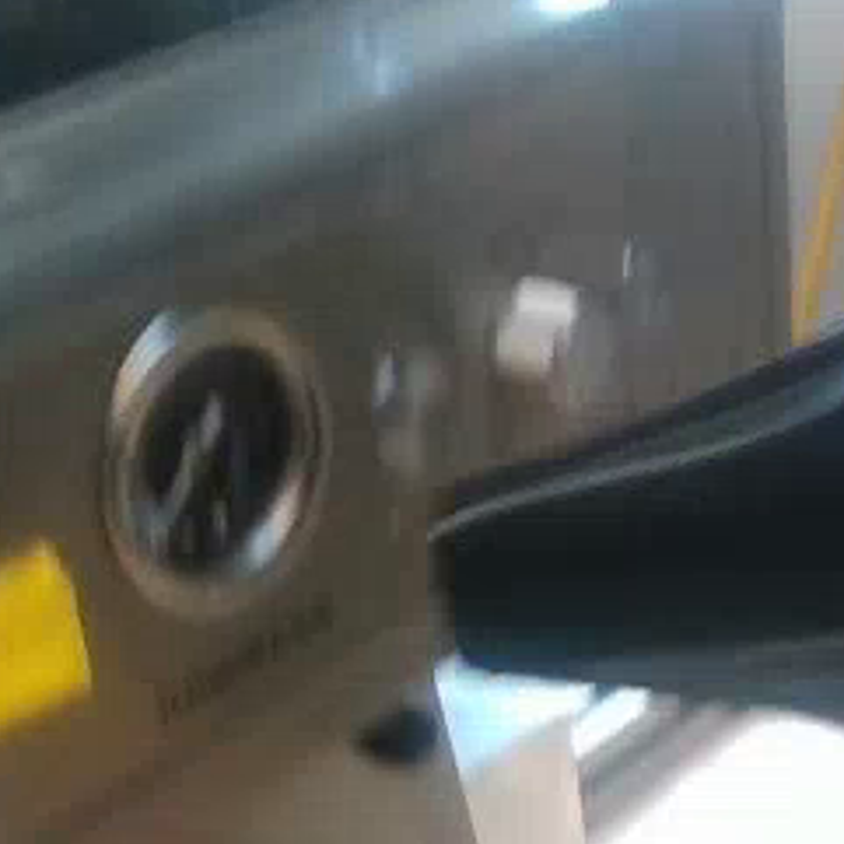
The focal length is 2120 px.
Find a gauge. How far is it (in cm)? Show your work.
Location: (218, 414)
Edges: (215, 313), (215, 607)
Span in the image = 607 − 313 = 294 px
Actual span ≈ 4.5 cm
Distance from the camera = focal length × actual span / span in the image = 2120 × 4.5 / 294 = 32.4 cm
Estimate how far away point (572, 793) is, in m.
0.650
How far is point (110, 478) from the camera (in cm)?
30.6
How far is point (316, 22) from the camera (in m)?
0.339
